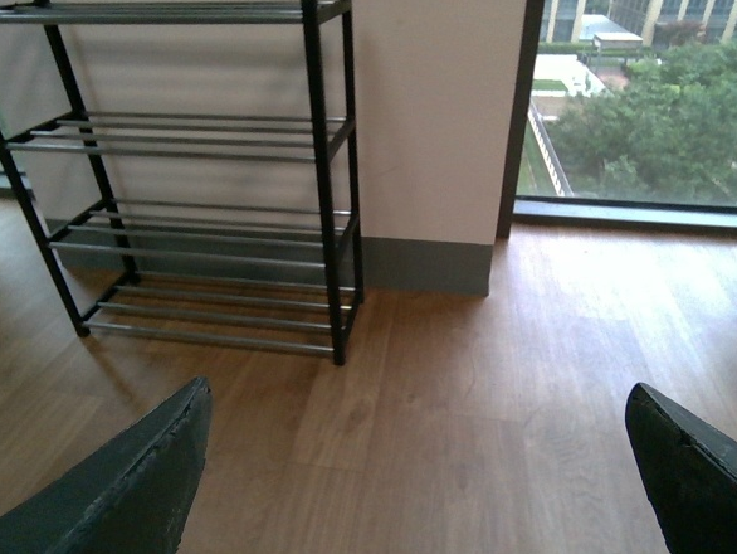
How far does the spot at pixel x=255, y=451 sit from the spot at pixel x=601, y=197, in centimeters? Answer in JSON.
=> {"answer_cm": 111.7}
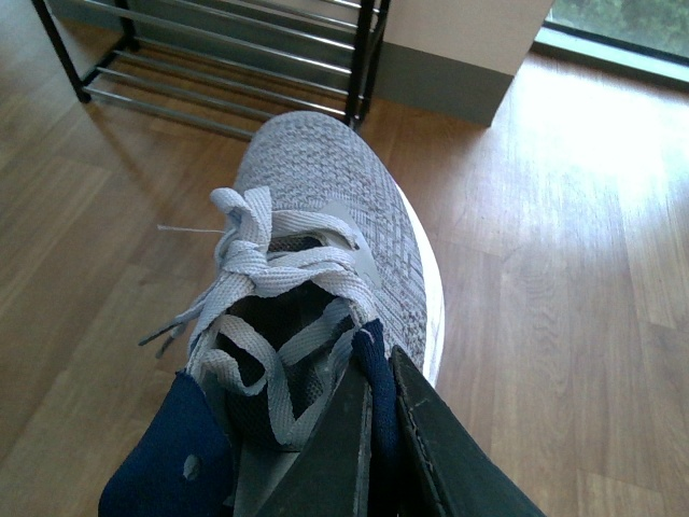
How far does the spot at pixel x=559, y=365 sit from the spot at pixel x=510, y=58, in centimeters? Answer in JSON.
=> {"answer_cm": 57.4}
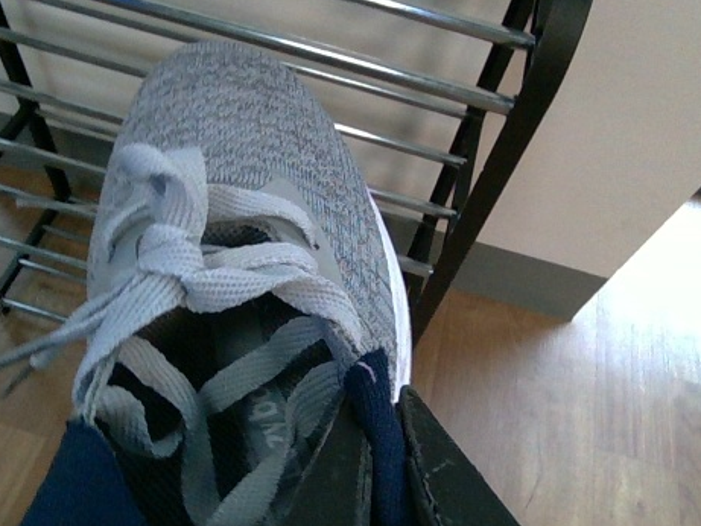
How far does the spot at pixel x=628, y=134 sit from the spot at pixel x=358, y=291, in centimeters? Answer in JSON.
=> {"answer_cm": 43.3}
